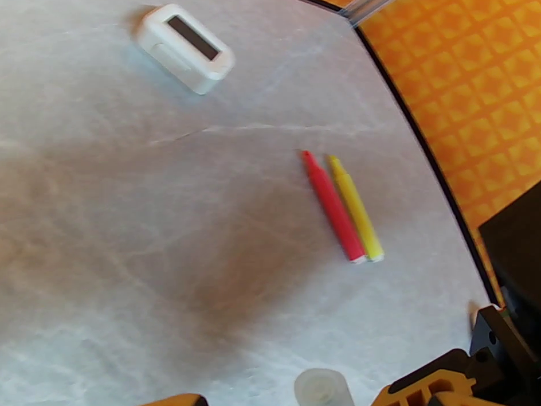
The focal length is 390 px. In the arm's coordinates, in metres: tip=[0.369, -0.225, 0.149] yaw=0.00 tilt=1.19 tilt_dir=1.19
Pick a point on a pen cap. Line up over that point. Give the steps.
Pen cap: at (321, 390)
Where the gripper would land: (119, 401)
Gap right in the image ≈ 0.014 m
Gap up in the image ≈ 0.002 m
Image right, in the arm's axes = (cos(yaw), sin(yaw)) = (cos(0.00), sin(0.00)) = (1.000, 0.000)
Image up, in the arm's axes = (-sin(yaw), cos(yaw)) = (0.000, 1.000)
Move = gap right × image right + gap up × image up = 0.014 × (1.000, 0.000) + 0.002 × (0.000, 1.000) = (0.014, 0.002) m
New position = tip + move = (0.369, -0.225) + (0.014, 0.002) = (0.383, -0.223) m
Length of the move = √(0.014² + 0.002²) = 0.014 m
Already lined up (within 0.02 m)? 0.014 < 0.02, so yes
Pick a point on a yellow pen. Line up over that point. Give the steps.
Yellow pen: at (347, 188)
Where the gripper would land: (119, 401)
Gap right in the image ≈ 0.191 m
Gap up in the image ≈ 0.229 m
Image right, in the arm's axes = (cos(yaw), sin(yaw)) = (cos(0.00), sin(0.00)) = (1.000, 0.000)
Image up, in the arm's axes = (-sin(yaw), cos(yaw)) = (0.000, 1.000)
Move = gap right × image right + gap up × image up = 0.191 × (1.000, 0.000) + 0.229 × (0.000, 1.000) = (0.191, 0.229) m
New position = tip + move = (0.369, -0.225) + (0.191, 0.229) = (0.560, 0.004) m
Length of the move = √(0.191² + 0.229²) = 0.298 m
Already lined up (within 0.02 m)? 0.298 ≥ 0.02, so no
